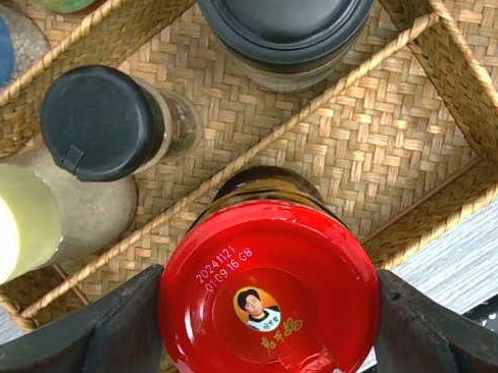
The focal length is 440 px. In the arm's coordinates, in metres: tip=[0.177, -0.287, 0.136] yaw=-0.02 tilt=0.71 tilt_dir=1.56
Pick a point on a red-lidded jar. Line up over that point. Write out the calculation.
Red-lidded jar: at (269, 289)
Where the gripper would land: (267, 278)
Gap right in the picture: about 0.001 m
Gap up in the picture: about 0.004 m
Picture right, in the arm's axes = (cos(yaw), sin(yaw)) = (cos(-0.02), sin(-0.02)) = (1.000, -0.020)
Picture up, in the arm's axes = (-sin(yaw), cos(yaw)) = (0.020, 1.000)
Move = gap right * picture right + gap up * picture up = 0.001 * (1.000, -0.020) + 0.004 * (0.020, 1.000) = (0.001, 0.004) m
Target = tip + move = (0.177, -0.287) + (0.001, 0.004) = (0.178, -0.283) m
Length of the move = sqrt(0.001^2 + 0.004^2) = 0.004 m
Lined up already (within 0.02 m)? 0.004 < 0.02, so yes
